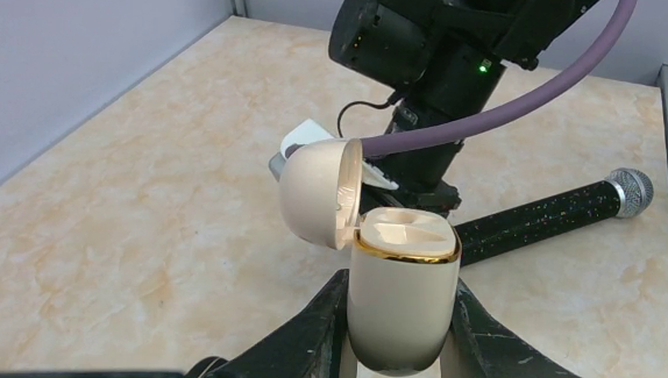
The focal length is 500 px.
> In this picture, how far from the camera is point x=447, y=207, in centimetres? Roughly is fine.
Its depth is about 41 cm.
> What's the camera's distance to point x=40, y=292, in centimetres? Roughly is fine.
Somewhere near 48 cm.
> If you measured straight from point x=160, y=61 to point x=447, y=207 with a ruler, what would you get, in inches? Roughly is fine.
The distance is about 23 in.
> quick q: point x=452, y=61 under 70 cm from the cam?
Yes
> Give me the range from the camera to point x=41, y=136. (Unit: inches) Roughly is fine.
Maybe 26 in.
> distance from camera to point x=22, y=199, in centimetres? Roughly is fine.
It's roughly 58 cm from the lens.
